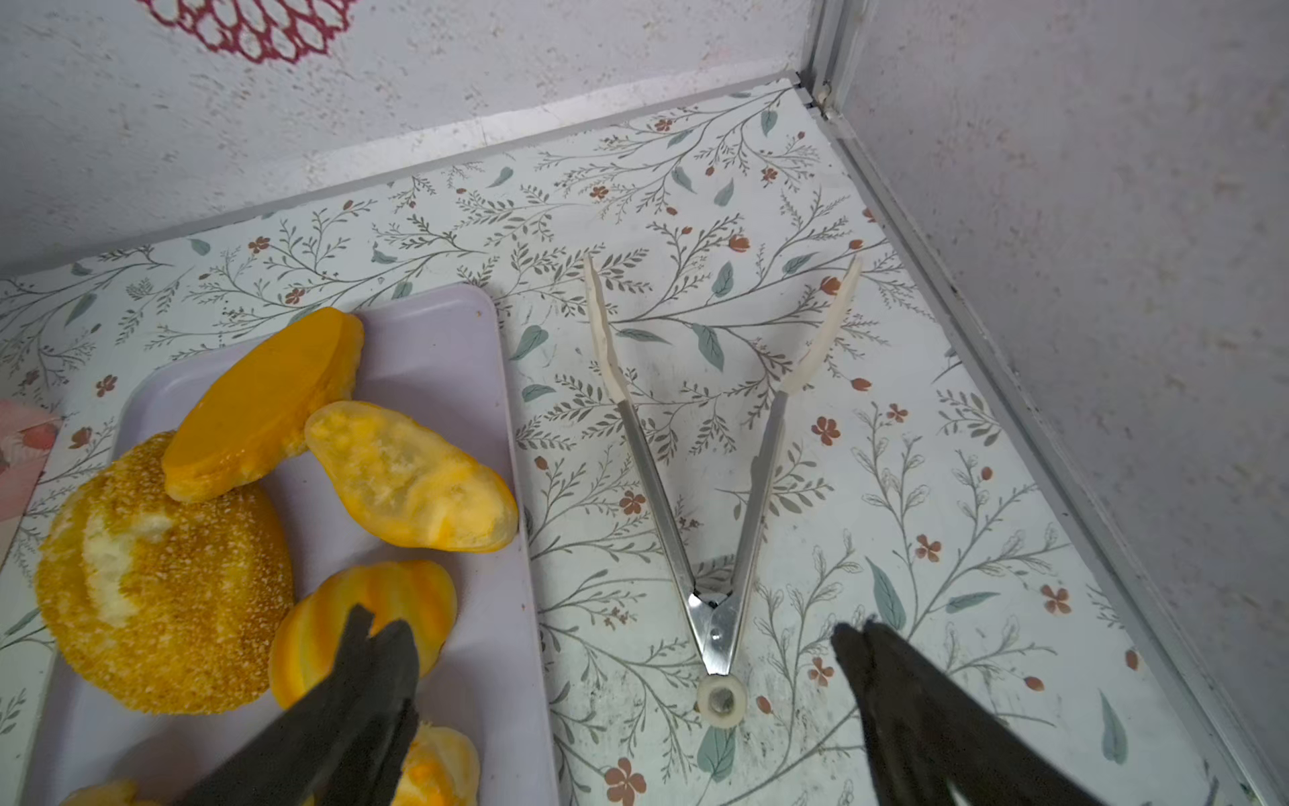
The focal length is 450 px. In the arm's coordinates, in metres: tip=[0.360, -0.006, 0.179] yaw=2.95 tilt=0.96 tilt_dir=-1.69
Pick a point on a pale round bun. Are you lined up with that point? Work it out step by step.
Pale round bun: at (163, 580)
Going straight down, the gripper lands at: (671, 648)
Offset right in the image ≈ -0.248 m
Offset up in the image ≈ 0.030 m
Image right, in the arm's axes = (cos(yaw), sin(yaw)) = (cos(2.95), sin(2.95)) = (-0.982, 0.190)
Image up, in the arm's axes = (-sin(yaw), cos(yaw)) = (-0.190, -0.982)
Move = offset right · image right + offset up · image up = -0.248 · (-0.982, 0.190) + 0.030 · (-0.190, -0.982) = (0.238, -0.077) m
Target = tip + move = (0.360, -0.006) + (0.238, -0.077) = (0.598, -0.083) m
Distance to move = √(0.238² + (-0.077)²) = 0.250 m
Lined up (within 0.02 m)? 0.250 ≥ 0.02, so no
